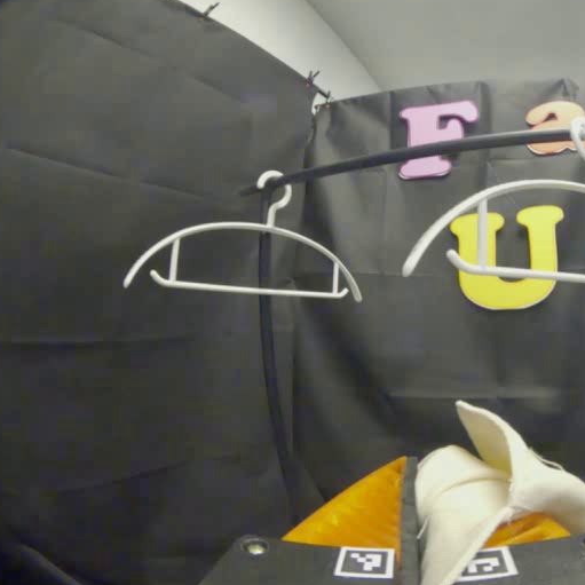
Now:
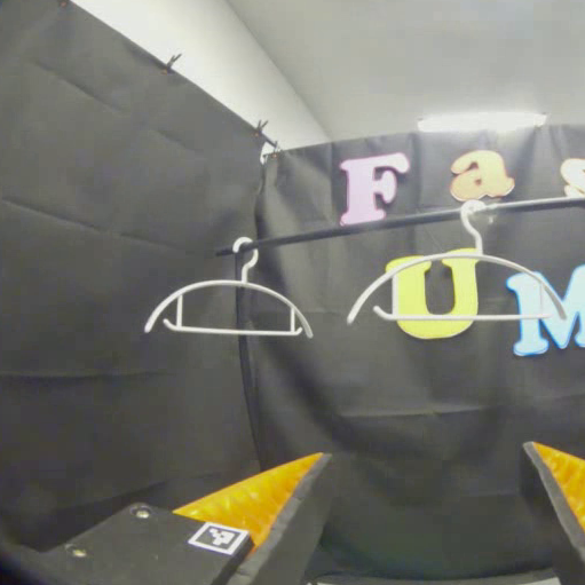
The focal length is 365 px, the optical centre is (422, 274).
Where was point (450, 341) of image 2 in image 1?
[522, 314]
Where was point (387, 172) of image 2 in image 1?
[453, 120]
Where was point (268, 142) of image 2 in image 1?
[320, 93]
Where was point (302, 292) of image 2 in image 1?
[353, 249]
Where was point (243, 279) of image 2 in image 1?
[269, 223]
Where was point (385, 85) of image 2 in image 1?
[446, 44]
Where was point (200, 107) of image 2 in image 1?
[243, 53]
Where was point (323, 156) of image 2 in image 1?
[381, 105]
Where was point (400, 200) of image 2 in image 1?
[468, 152]
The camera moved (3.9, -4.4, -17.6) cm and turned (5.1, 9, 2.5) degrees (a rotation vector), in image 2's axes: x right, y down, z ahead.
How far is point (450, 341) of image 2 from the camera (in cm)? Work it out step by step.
Same point in image 1: (522, 314)
Lens distortion: too large to triangulate
Estimated depth ~ 115.9 cm
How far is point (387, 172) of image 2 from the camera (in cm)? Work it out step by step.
Same point in image 1: (453, 120)
Lens distortion: too large to triangulate
Estimated depth ~ 148.4 cm
